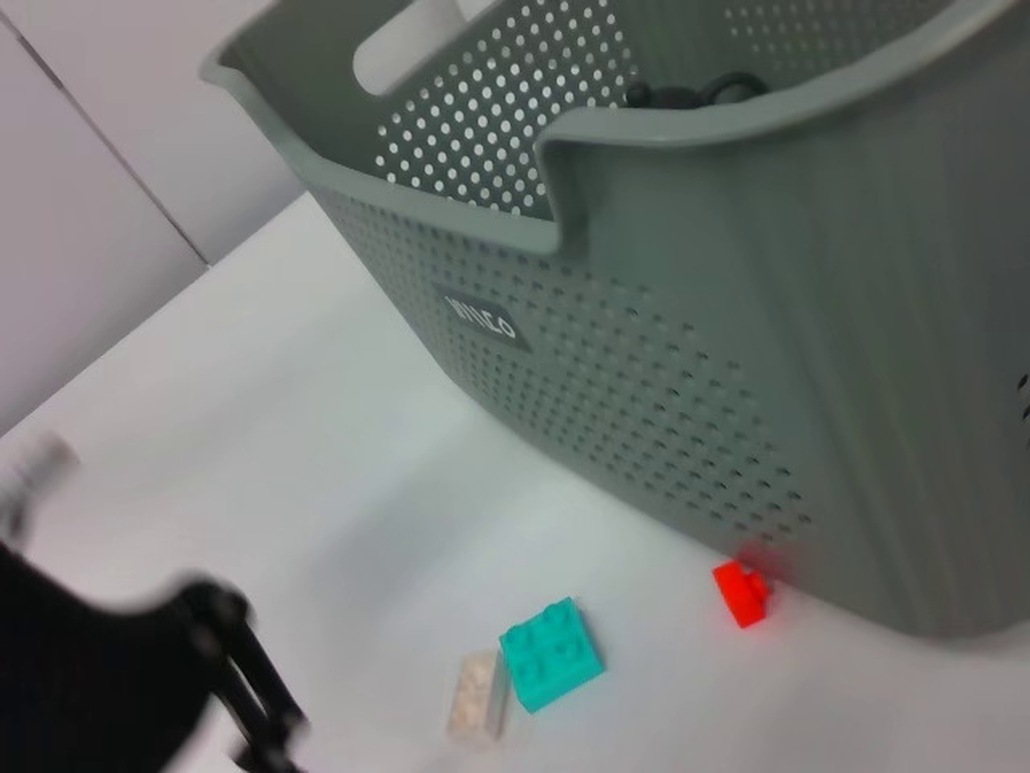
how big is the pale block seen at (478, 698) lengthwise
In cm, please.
3.4
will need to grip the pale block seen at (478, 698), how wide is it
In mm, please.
21
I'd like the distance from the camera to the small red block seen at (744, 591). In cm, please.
32.7
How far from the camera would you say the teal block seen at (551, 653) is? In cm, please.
35.1
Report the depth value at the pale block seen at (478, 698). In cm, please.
35.6
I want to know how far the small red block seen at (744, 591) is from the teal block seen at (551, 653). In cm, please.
7.3
